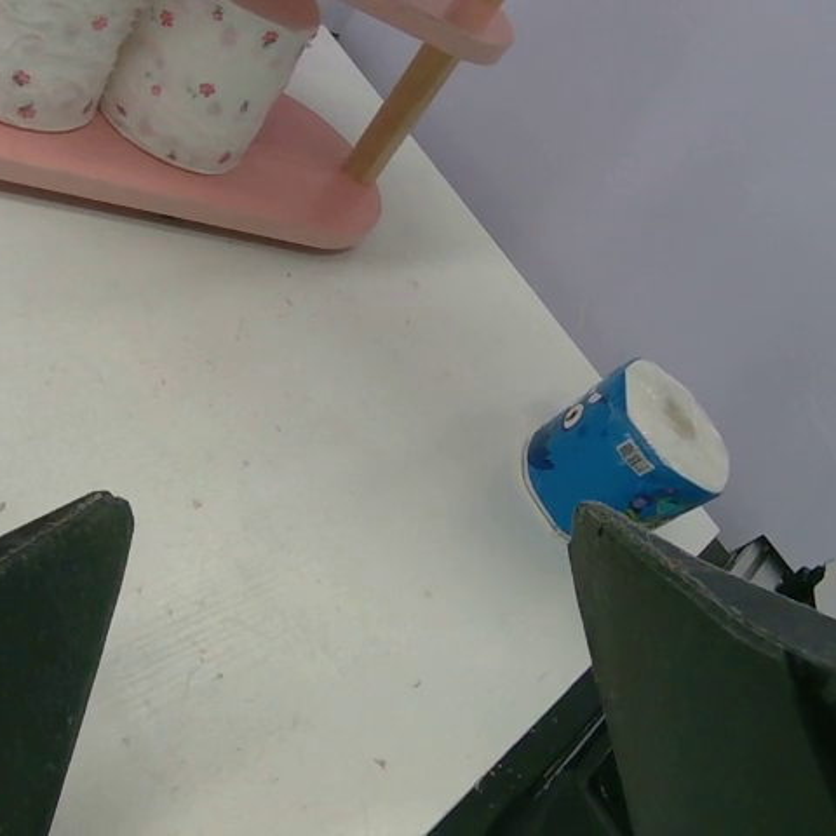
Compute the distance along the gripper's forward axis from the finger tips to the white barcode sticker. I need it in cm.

22.1 cm

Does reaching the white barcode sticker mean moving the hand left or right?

right

